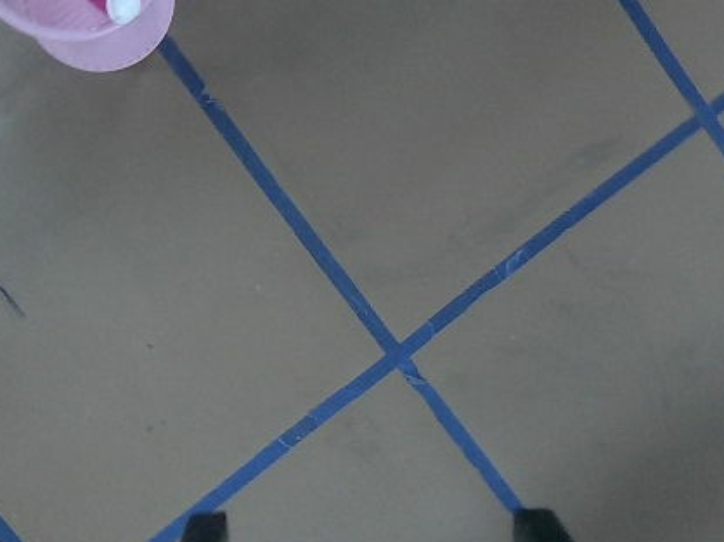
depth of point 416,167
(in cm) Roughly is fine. 47 cm
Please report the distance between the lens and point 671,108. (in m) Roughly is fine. 0.50 m
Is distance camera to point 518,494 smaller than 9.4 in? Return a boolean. false
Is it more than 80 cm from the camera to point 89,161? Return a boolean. false
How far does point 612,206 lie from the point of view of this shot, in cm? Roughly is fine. 50 cm
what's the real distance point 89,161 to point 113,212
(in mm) 31 mm
